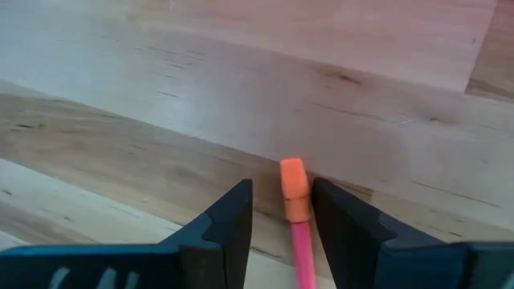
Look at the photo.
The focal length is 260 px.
Query: Figure out the distance from the fingertips to the thin pink stick. Round it.
Result: roughly 2 cm
Query: Where along the depth axis is the orange-red eraser, counting from the camera? Round it.
Result: roughly 10 cm
